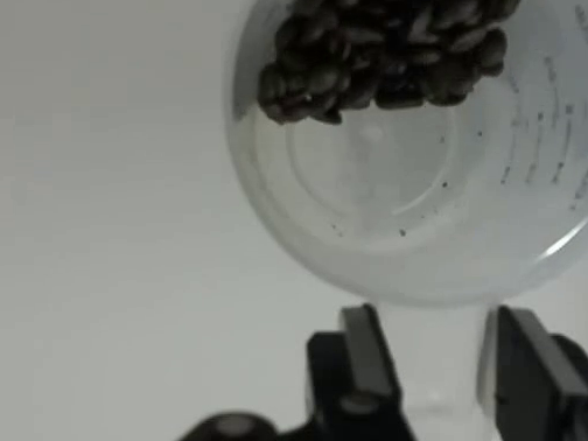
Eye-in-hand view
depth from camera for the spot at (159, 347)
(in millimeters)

973mm

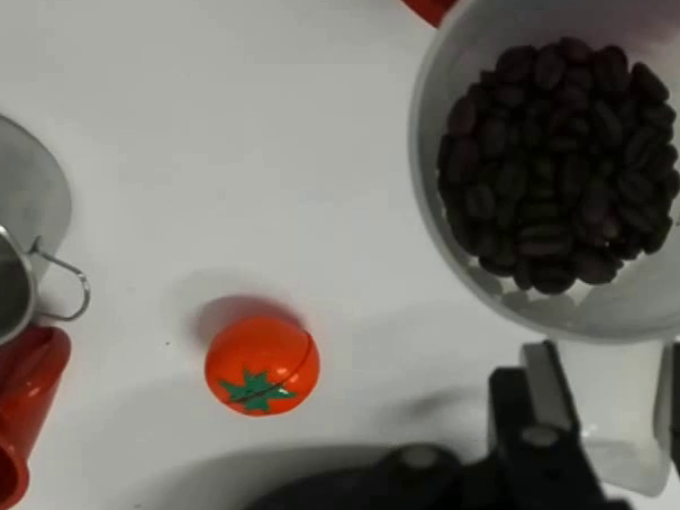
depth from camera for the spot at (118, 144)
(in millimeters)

403mm

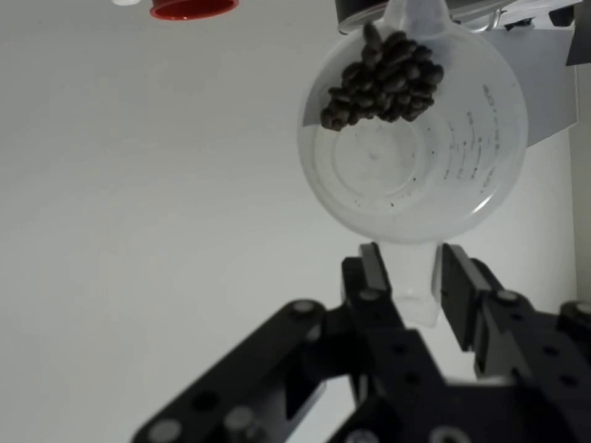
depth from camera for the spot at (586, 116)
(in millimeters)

2672mm

